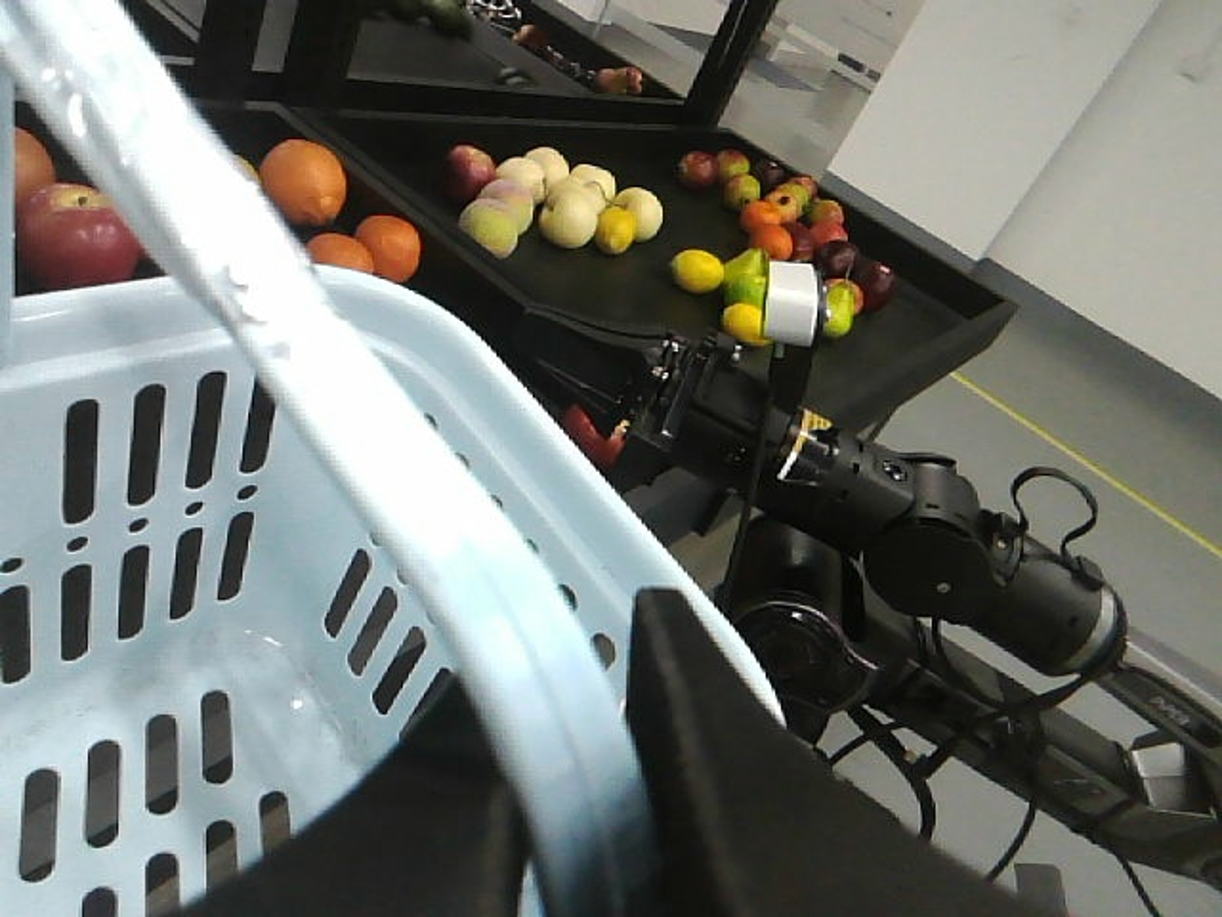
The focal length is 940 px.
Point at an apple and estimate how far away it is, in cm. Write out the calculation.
Location: (468, 167)
Edge pixels: (443, 190), (484, 153)
Apparent size = sqrt((484 - 443)**2 + (190 - 153)**2) = 55 px
Real size ~ 7.5 cm
Distance = focal length * real size / apparent size = 940 * 7.5 / 55 = 128.2 cm
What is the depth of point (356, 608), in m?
0.329
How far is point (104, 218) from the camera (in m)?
0.790
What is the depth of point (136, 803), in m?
0.304
